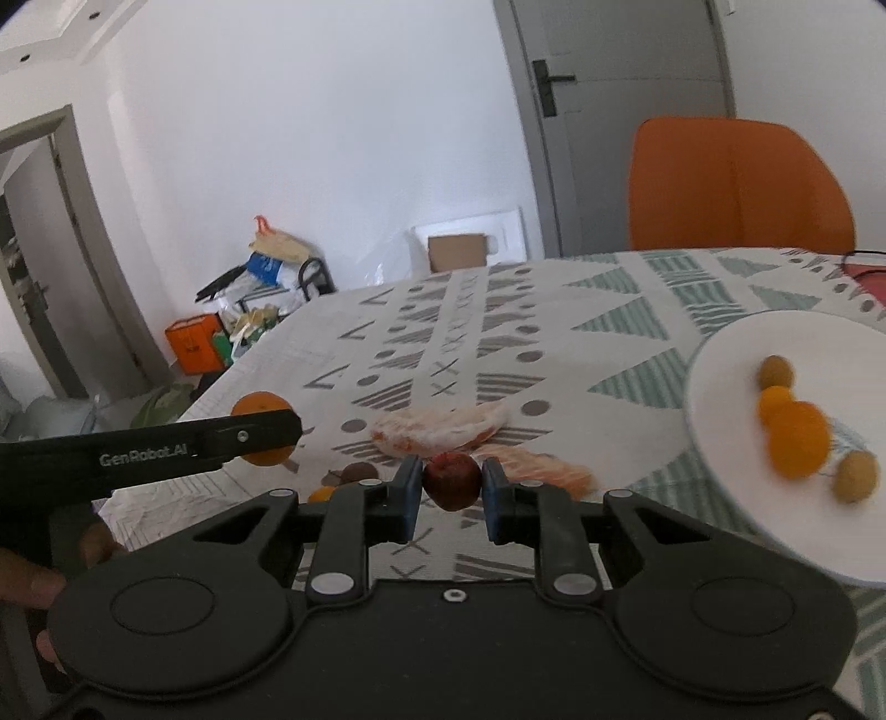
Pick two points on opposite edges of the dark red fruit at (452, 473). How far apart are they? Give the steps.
True size: about 1.9 cm
Opposite edges: (452, 452), (452, 511)
Size in pixels = 511 - 452 = 59 px
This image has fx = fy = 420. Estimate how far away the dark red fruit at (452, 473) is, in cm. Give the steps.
Distance from the camera = focal length * true size / size in pixels = 420 * 1.9 / 59 = 13.5 cm
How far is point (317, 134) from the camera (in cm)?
149.9
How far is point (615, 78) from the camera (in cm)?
116.9
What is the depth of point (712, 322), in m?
0.282
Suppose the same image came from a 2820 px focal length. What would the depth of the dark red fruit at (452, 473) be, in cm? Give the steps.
Distance from the camera = focal length * true size / size in pixels = 2820 * 1.9 / 59 = 90.8 cm
